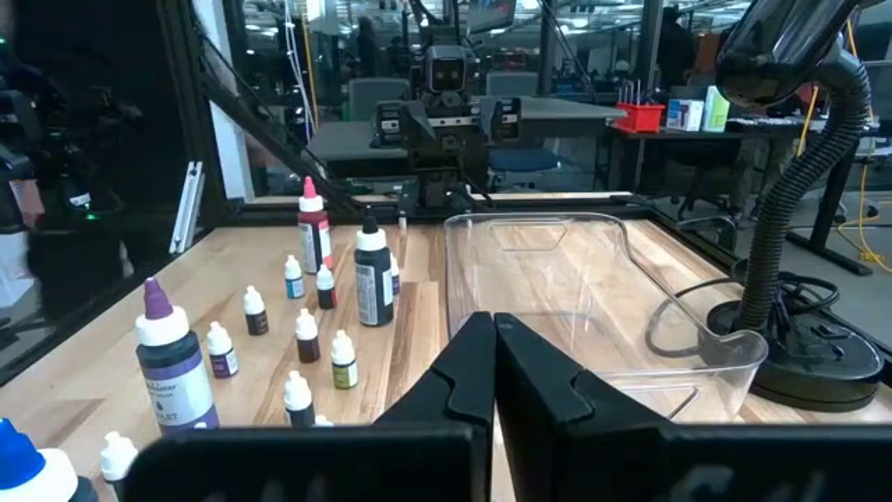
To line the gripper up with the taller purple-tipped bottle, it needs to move 191 millimetres to the left.
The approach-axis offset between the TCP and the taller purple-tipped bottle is 147 millimetres.
